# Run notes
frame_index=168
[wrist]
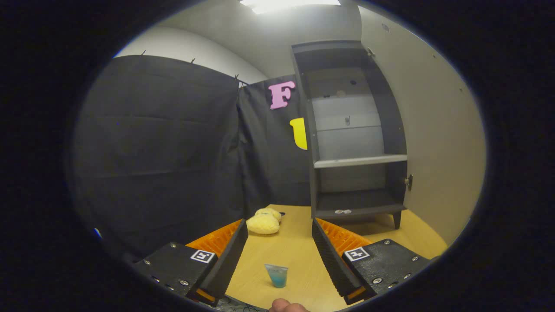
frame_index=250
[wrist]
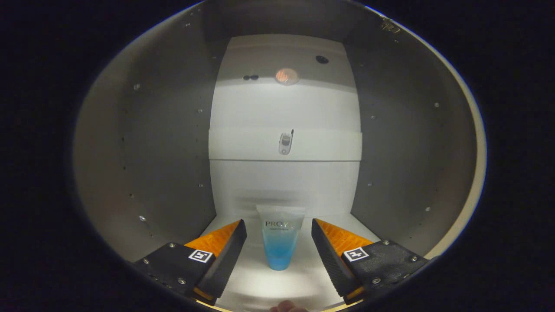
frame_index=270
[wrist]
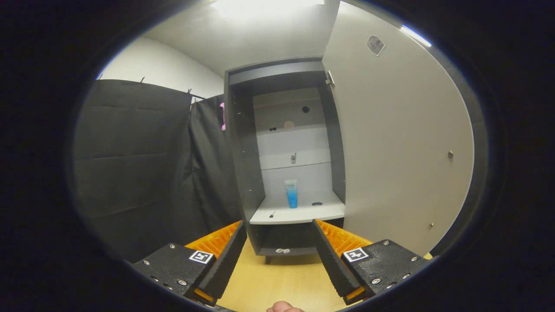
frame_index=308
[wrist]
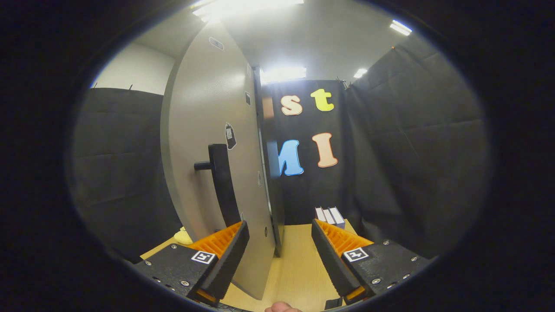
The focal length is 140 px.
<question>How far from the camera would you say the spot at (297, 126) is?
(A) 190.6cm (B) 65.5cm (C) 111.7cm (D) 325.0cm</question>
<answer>(C)</answer>
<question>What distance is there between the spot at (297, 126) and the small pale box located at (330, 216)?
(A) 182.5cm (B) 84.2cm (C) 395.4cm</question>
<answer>(B)</answer>
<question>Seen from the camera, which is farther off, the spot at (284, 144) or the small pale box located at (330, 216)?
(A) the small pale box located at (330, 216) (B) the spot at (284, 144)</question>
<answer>(B)</answer>
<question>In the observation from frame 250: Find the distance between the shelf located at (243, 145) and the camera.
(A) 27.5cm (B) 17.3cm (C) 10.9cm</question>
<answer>(A)</answer>
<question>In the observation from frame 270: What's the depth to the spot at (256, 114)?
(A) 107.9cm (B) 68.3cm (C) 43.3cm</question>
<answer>(B)</answer>
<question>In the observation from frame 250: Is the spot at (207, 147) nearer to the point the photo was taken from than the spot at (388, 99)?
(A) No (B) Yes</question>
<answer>(A)</answer>
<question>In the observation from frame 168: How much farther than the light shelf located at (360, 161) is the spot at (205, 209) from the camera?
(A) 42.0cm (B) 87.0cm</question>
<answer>(A)</answer>
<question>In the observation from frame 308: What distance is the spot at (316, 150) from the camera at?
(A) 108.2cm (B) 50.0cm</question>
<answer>(A)</answer>
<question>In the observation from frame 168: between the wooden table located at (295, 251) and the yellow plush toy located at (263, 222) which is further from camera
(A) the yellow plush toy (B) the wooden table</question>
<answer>(A)</answer>
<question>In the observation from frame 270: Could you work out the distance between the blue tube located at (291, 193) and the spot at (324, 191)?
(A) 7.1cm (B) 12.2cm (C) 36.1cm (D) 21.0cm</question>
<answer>(D)</answer>
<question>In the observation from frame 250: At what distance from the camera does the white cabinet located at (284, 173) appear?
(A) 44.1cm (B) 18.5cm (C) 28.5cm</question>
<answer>(C)</answer>
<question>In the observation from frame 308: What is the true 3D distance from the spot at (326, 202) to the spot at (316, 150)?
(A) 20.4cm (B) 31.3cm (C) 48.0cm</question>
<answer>(C)</answer>
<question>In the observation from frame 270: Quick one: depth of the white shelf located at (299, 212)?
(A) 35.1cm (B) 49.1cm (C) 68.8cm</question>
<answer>(B)</answer>
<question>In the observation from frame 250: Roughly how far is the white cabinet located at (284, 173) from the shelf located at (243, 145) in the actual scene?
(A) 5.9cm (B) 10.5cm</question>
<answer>(B)</answer>
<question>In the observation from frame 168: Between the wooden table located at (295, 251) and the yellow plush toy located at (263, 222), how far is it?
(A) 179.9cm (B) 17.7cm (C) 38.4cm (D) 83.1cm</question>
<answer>(B)</answer>
